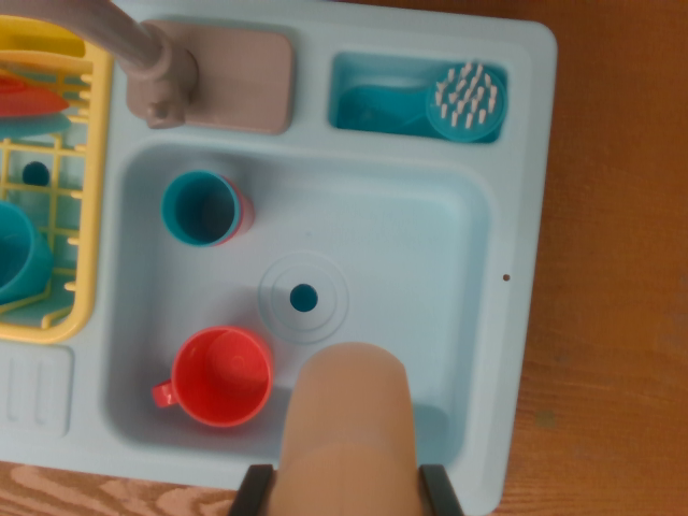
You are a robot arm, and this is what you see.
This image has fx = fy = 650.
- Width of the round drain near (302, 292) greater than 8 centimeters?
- no
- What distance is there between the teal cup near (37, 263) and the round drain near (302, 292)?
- 15.6 centimeters
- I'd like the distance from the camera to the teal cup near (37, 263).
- 38.3 centimeters
